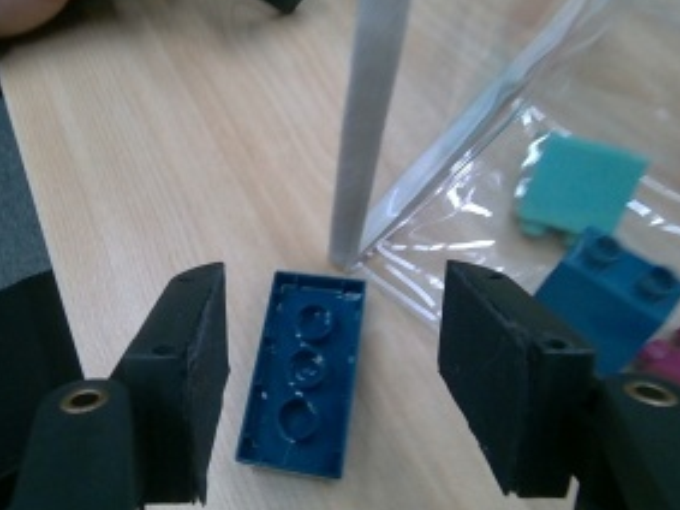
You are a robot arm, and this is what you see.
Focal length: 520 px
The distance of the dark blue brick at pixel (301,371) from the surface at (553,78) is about 17.2 cm.
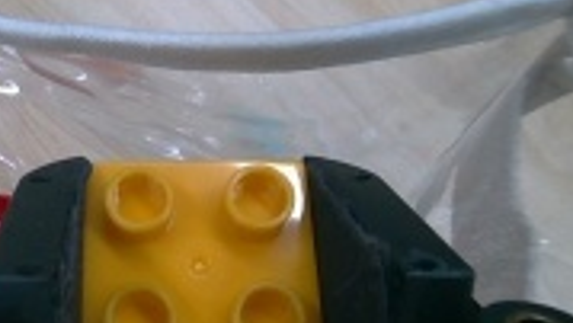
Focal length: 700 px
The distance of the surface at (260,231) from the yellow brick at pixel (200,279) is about 1.1 cm.
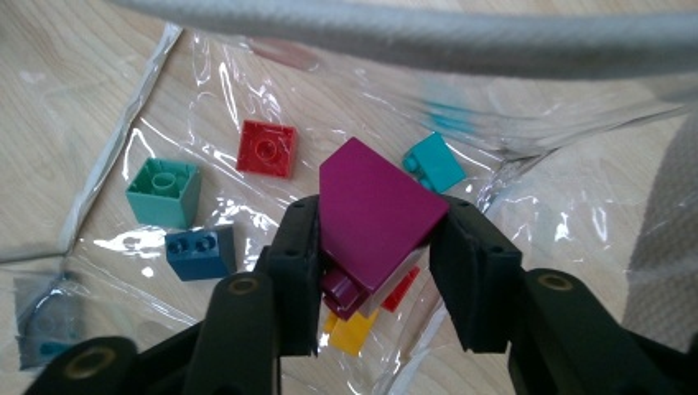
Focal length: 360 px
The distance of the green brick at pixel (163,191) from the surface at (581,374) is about 21.9 cm.
